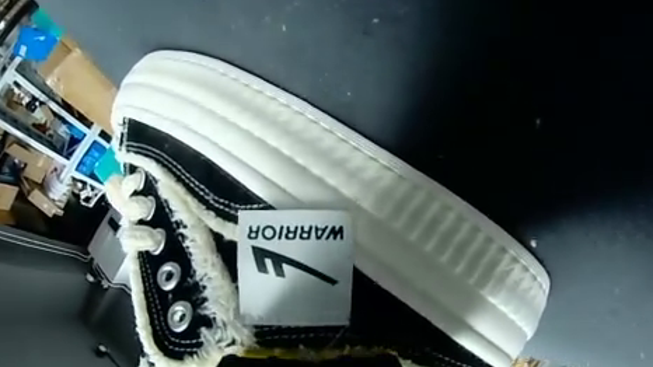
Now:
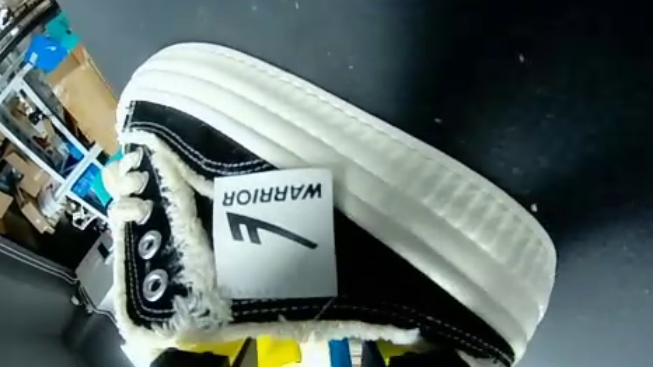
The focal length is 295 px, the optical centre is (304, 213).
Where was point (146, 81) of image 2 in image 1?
[136, 98]
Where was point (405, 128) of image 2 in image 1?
[407, 158]
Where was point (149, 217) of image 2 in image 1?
[163, 248]
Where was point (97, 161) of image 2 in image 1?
[99, 138]
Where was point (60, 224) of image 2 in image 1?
[69, 205]
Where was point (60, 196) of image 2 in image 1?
[66, 178]
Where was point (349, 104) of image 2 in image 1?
[350, 130]
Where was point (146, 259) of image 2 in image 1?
[167, 291]
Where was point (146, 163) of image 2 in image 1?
[150, 187]
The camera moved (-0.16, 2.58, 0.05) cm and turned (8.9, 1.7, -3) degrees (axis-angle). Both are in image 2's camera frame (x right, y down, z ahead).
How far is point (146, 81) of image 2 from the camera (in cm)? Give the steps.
Match in image 1: (136, 98)
Lens distortion: too large to triangulate
Depth by eye ≈ 11.8 cm
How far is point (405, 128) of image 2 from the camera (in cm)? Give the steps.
Match in image 1: (407, 158)
Lens distortion: too large to triangulate
Depth by eye ≈ 8.5 cm
